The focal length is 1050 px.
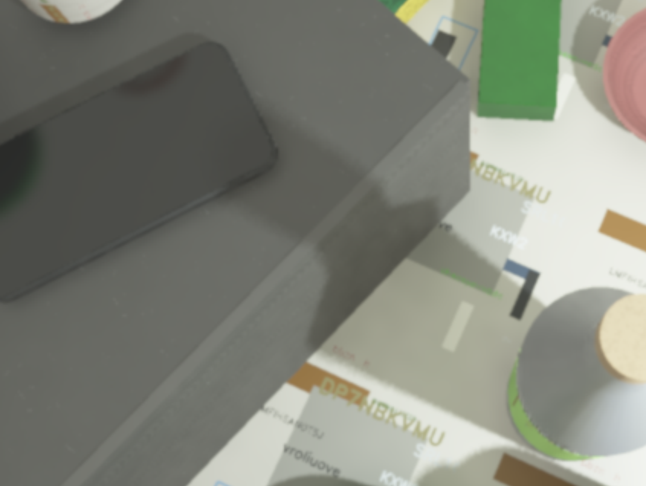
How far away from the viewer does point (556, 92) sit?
0.658m

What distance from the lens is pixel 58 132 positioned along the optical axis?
51.5cm

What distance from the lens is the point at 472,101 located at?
696 mm

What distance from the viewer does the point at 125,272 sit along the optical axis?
0.504m

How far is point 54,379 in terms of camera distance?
1.634 feet

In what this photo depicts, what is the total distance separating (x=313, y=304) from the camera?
577 millimetres

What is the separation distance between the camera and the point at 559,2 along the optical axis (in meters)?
0.671
